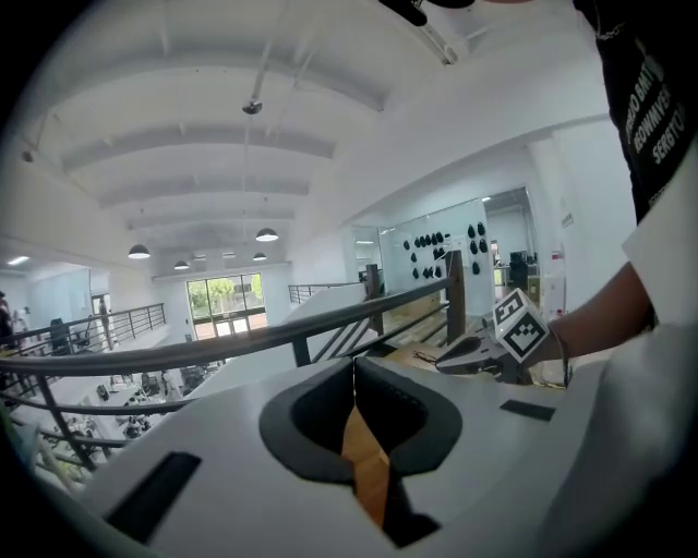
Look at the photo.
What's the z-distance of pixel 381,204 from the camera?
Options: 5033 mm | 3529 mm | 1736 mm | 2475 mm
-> 2475 mm
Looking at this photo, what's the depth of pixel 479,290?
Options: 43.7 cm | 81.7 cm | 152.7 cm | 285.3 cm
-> 285.3 cm
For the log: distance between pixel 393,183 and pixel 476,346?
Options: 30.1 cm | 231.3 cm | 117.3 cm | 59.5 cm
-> 231.3 cm
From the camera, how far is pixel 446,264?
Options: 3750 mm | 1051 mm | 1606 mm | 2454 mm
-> 1606 mm
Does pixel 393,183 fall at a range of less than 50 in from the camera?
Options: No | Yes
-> No
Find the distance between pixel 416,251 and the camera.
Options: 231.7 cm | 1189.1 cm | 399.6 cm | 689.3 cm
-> 399.6 cm
